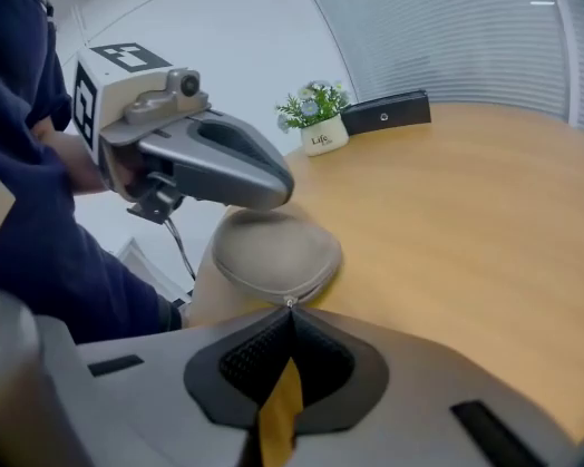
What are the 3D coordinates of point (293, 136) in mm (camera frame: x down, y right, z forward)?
(-688, 13, 1088)

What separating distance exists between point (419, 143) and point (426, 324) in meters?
0.33

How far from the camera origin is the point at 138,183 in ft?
0.33

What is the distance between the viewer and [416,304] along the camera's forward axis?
0.10 metres

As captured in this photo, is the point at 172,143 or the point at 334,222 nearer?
the point at 172,143

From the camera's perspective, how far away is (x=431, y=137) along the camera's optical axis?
0.827ft

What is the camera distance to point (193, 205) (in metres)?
1.04

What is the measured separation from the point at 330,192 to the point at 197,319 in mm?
254

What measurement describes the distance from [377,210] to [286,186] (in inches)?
4.88

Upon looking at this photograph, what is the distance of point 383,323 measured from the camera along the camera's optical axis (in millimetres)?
99

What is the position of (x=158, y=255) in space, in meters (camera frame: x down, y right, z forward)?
(0.190, -1.065, 1.140)

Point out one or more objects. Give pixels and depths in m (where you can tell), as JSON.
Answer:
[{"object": "black box", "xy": [387, 112], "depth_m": 0.353}, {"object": "tan zip-up glasses case", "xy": [270, 255]}]

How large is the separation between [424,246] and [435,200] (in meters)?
0.07

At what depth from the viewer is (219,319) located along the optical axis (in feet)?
0.53

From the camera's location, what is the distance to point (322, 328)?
82mm

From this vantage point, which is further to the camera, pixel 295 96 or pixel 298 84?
pixel 298 84

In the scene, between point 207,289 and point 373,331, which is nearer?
point 373,331

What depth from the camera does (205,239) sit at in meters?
1.16
